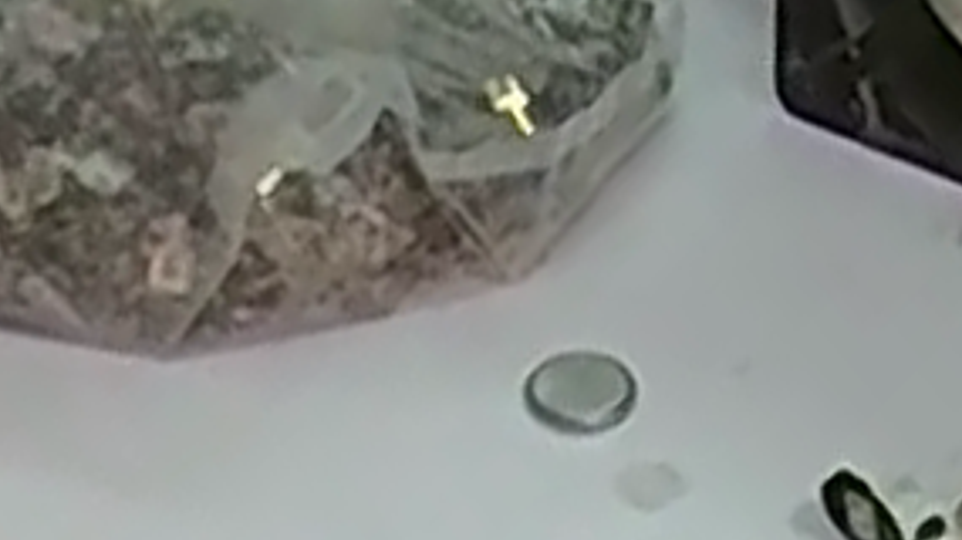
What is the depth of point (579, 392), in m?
0.39
